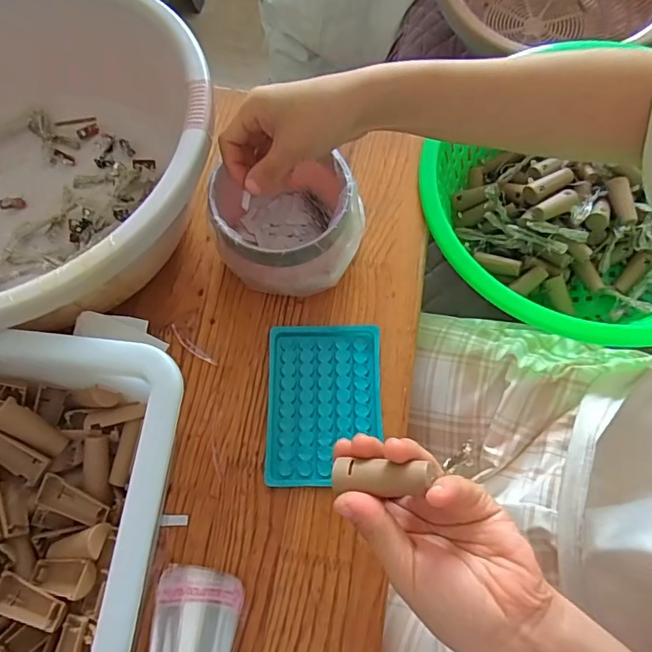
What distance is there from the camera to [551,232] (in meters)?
0.497

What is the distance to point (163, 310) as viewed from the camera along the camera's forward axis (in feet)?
1.464

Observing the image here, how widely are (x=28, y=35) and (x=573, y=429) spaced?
0.615 metres

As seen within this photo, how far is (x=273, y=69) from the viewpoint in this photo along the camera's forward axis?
1.021 metres

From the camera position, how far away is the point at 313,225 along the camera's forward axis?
0.456 metres

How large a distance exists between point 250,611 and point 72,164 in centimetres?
43.9

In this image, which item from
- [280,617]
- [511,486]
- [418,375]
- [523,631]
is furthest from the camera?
[418,375]

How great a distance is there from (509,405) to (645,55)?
27.3cm

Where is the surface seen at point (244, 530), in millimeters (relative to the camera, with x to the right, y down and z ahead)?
(-63, 158, 386)

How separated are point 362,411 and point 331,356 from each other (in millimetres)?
54

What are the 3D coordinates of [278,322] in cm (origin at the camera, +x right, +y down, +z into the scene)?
(-4.3, -0.3, 44.3)

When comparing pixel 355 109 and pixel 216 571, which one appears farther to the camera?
pixel 216 571

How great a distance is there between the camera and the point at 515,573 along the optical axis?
24.2cm

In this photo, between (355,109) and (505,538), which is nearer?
(505,538)

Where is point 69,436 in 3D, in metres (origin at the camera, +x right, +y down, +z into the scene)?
(-0.180, 0.077, 0.346)

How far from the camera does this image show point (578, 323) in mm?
418

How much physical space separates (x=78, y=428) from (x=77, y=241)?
18.7 cm

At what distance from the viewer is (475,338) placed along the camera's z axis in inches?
18.89

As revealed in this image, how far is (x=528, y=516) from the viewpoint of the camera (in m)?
0.386

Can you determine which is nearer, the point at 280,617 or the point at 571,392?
the point at 280,617

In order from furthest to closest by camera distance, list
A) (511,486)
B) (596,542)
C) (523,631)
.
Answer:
(511,486), (596,542), (523,631)

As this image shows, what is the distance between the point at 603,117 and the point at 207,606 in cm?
43.5

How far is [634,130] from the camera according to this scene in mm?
320
